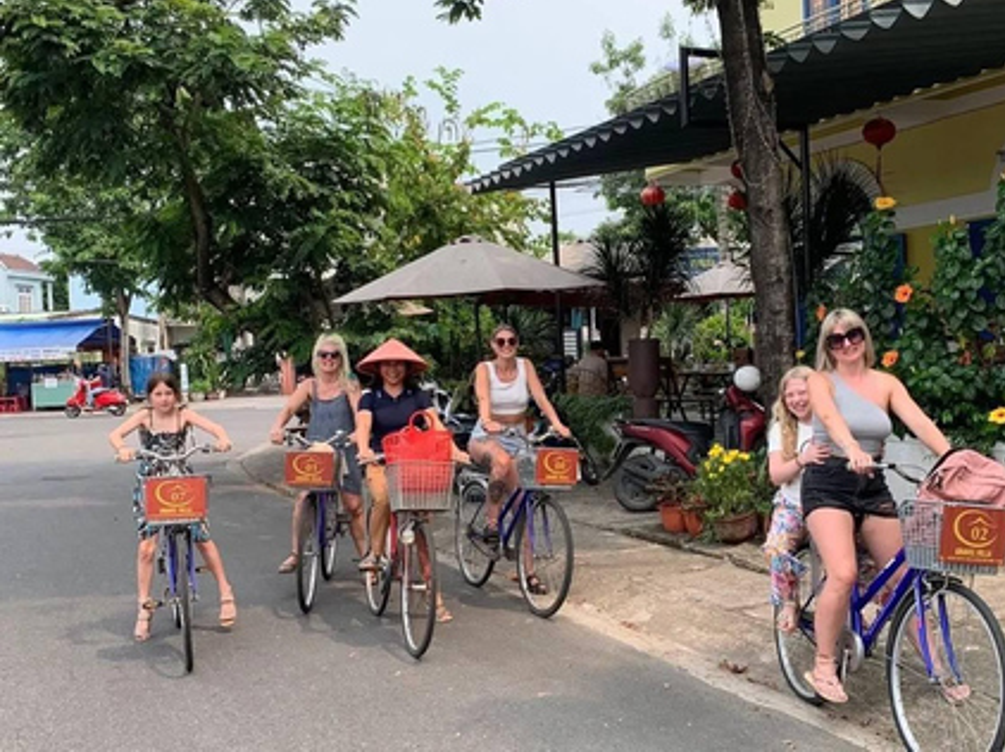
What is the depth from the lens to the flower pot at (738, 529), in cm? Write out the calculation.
Opposite edges: (713, 533), (758, 524)
Physical size across the view: about 35.4 cm
Apparent size = sqrt((758 - 713)^2 + (533 - 524)^2) = 46 px
Focal length: about 1040 px
Depth = focal length * physical size / apparent size = 1040 * 35.4 / 46 = 800.3 cm
